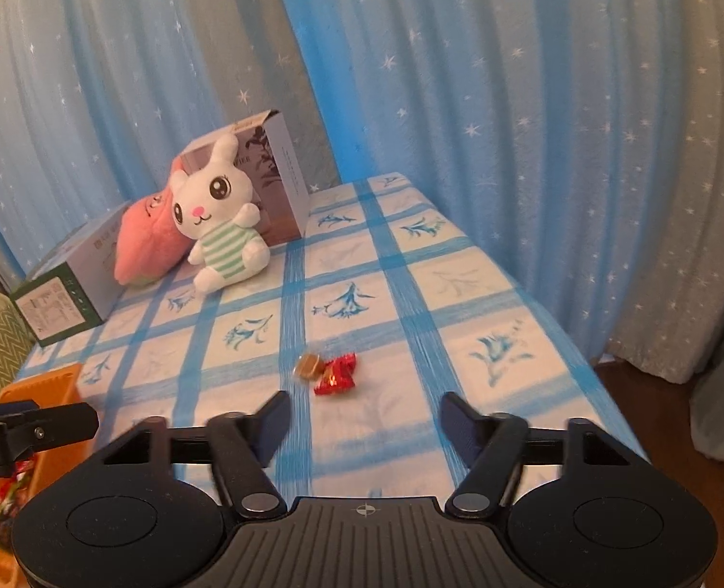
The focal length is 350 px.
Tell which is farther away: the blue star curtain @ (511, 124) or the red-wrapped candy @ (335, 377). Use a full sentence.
For the blue star curtain @ (511, 124) versus the red-wrapped candy @ (335, 377), the deeper object is the blue star curtain.
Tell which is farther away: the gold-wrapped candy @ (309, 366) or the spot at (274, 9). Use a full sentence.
For the gold-wrapped candy @ (309, 366) versus the spot at (274, 9), the deeper object is the spot at (274, 9).
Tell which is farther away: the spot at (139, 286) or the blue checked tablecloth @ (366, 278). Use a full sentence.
For the spot at (139, 286) versus the blue checked tablecloth @ (366, 278), the deeper object is the spot at (139, 286).
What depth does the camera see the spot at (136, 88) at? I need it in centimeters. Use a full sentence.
Along the camera's viewing axis, the spot at (136, 88) is 57.2 cm out.
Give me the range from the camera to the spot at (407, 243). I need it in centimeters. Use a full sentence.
In camera coordinates, the spot at (407, 243) has a depth of 44.0 cm.
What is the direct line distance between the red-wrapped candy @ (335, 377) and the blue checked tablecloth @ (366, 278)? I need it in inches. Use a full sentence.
As the crow flies, the red-wrapped candy @ (335, 377) to the blue checked tablecloth @ (366, 278) is 5.9 in.
